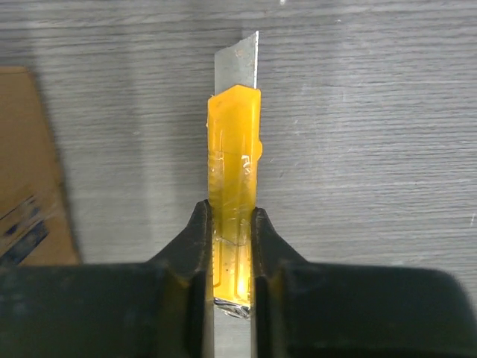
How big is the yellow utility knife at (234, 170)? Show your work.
True span ≈ 13.0 cm
Edges: (233, 46), (237, 315)
Apparent span = sqrt((237 - 233)^2 + (315 - 46)^2) = 269 px
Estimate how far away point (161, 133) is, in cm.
14.6
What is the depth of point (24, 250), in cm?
12.7
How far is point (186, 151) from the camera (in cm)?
15.0
